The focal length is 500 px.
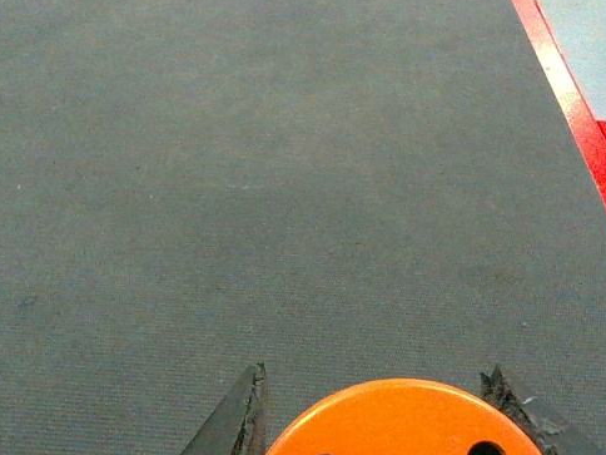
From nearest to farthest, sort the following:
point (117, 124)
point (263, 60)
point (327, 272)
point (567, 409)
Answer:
1. point (567, 409)
2. point (327, 272)
3. point (117, 124)
4. point (263, 60)

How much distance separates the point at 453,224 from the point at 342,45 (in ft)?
0.938

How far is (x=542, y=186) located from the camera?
0.389 m

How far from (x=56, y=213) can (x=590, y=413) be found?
1.204 ft

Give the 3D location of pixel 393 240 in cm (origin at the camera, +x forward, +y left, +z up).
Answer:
(34.8, -6.3, -0.9)

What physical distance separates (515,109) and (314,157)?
0.204 metres

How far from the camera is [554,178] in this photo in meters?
0.395

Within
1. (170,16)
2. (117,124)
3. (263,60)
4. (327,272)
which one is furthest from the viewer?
(170,16)

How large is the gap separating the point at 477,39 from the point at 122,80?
387 millimetres

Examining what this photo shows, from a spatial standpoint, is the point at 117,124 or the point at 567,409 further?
the point at 117,124

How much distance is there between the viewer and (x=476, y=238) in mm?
349

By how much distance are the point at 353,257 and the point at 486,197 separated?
12.2 cm

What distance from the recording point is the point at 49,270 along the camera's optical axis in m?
0.334

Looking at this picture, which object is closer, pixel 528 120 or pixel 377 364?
pixel 377 364

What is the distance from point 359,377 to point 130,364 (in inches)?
5.08

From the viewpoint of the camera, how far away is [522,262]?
334mm

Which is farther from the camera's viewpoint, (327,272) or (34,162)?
(34,162)

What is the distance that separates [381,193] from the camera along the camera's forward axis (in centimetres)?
38.3

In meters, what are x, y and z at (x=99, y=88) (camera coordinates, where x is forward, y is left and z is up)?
(0.495, 0.194, 0.133)

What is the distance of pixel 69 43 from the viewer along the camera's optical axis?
1.844ft

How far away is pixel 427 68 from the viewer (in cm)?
52.3

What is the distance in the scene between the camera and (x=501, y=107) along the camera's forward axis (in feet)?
1.546

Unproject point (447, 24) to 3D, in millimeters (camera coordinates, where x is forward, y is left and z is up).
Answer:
(597, -171, 240)
